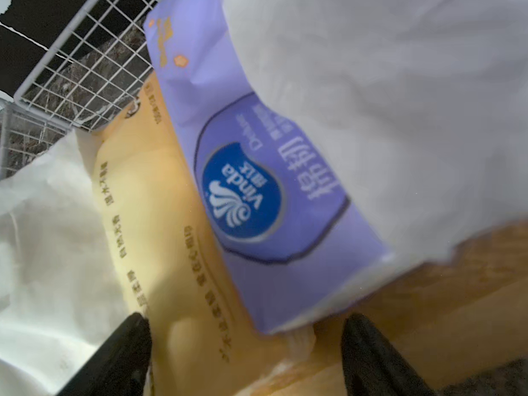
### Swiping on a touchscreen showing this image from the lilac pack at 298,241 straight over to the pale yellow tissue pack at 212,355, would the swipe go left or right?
left

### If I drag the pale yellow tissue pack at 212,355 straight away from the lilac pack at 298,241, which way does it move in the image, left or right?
left

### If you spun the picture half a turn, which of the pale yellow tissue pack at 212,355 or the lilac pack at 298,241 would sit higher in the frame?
the pale yellow tissue pack

